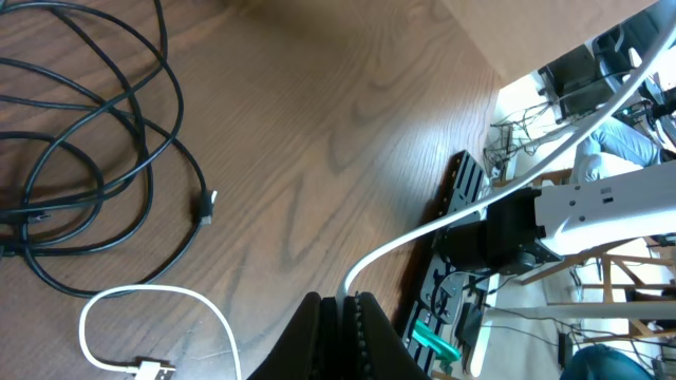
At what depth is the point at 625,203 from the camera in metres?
0.300

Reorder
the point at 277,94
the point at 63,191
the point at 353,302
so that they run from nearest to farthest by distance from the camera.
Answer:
the point at 353,302 → the point at 63,191 → the point at 277,94

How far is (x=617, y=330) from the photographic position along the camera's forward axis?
2141 millimetres

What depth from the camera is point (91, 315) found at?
256 millimetres

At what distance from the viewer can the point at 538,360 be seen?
185.9cm

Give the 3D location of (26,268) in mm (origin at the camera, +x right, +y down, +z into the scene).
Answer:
(-225, 56, 243)

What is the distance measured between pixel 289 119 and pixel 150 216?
0.195 m

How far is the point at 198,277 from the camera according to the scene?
0.308 meters

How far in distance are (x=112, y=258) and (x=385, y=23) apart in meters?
0.554

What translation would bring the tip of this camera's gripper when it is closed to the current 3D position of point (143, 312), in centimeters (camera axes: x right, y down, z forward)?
(-15.9, 6.6, 18.1)

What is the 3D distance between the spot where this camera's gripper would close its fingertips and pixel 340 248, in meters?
0.317

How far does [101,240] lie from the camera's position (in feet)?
0.898

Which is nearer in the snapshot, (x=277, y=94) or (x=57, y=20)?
(x=57, y=20)

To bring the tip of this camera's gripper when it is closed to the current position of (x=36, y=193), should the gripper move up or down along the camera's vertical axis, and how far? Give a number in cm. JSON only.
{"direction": "up", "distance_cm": 3.1}

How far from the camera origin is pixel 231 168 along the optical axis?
35.8 cm

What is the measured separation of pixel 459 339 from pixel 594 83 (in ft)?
9.118

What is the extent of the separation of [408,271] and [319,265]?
0.142 metres

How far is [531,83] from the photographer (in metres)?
3.242

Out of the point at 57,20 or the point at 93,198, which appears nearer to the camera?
the point at 93,198

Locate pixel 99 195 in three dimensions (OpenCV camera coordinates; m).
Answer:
(-0.181, 0.004, 0.255)

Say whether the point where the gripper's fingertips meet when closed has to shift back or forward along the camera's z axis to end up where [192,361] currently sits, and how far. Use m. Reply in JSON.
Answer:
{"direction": "forward", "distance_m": 0.191}

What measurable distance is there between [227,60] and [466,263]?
38.2 cm

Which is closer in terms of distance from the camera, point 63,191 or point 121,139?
point 63,191

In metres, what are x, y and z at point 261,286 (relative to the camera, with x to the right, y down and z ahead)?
(-0.078, 0.096, 0.340)

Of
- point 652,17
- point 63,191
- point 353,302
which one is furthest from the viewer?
point 652,17

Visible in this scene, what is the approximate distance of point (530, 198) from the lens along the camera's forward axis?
0.372 metres

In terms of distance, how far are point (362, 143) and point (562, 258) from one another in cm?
27.8
